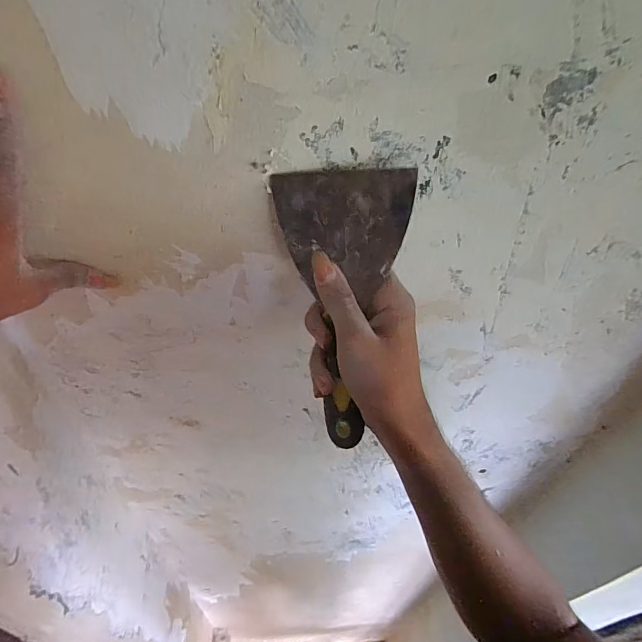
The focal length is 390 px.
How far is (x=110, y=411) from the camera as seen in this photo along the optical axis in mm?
452

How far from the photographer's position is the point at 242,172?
273 mm

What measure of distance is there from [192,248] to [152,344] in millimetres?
121

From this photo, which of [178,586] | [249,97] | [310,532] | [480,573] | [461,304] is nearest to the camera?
[249,97]

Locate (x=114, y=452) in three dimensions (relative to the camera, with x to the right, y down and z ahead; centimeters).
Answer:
(-27.5, 17.5, 52.0)

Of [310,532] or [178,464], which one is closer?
[178,464]

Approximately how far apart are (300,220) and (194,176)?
8.1 cm

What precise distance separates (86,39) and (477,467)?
635mm

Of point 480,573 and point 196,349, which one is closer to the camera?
point 480,573

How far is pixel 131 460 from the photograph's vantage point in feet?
1.757

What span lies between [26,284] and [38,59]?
143mm

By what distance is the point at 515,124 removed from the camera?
0.258m

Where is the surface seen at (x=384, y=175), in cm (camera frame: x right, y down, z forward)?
(4.2, -9.7, 26.1)

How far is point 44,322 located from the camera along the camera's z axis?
35.6 centimetres

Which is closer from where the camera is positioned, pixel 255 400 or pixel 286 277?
pixel 286 277

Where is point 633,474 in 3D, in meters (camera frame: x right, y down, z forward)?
(0.406, 0.199, 0.509)

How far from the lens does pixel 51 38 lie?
220 millimetres

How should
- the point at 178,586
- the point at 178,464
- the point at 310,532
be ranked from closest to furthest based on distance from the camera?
the point at 178,464 → the point at 310,532 → the point at 178,586

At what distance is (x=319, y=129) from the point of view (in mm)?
257

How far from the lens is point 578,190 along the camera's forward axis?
0.291 meters

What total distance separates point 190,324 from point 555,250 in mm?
327

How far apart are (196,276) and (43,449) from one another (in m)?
0.265

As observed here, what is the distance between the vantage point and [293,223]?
0.923ft
